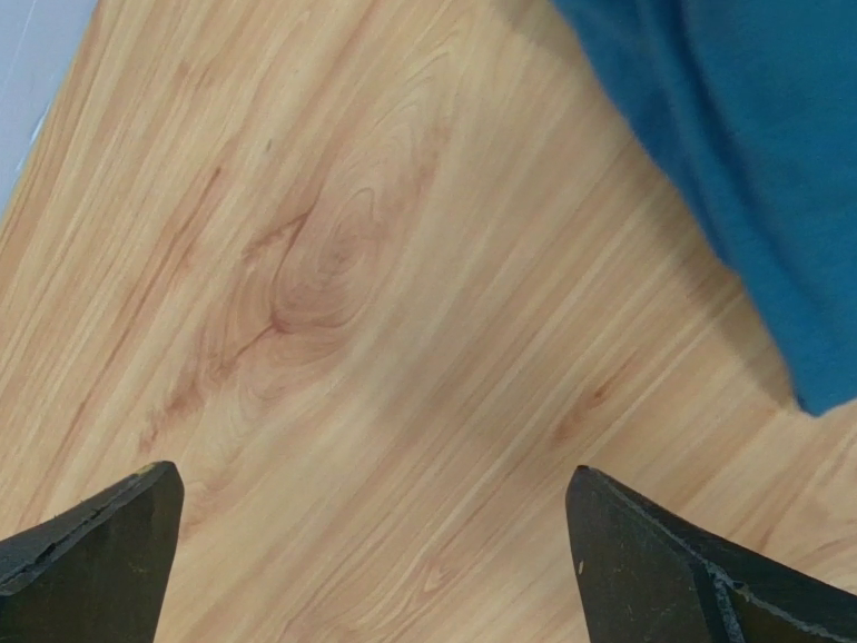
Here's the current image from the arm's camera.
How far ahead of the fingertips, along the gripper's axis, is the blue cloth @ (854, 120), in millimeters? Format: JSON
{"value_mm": 91}

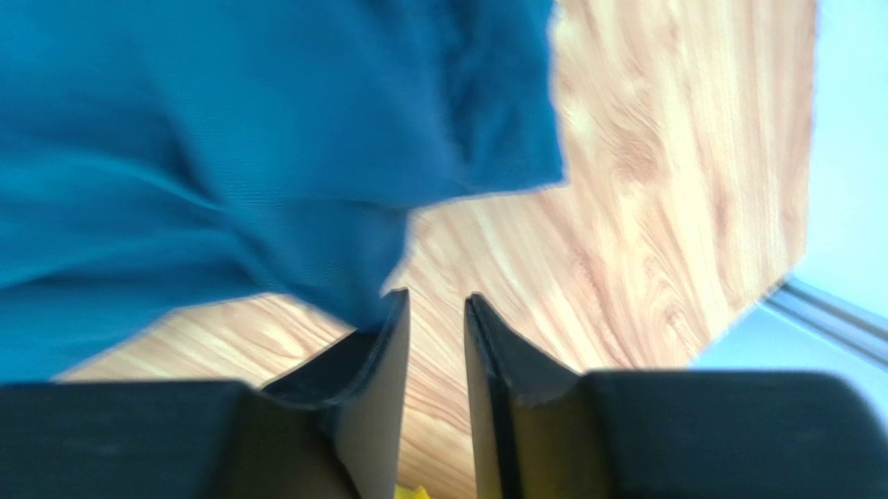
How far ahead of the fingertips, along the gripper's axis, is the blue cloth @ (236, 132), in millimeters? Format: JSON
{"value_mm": 39}

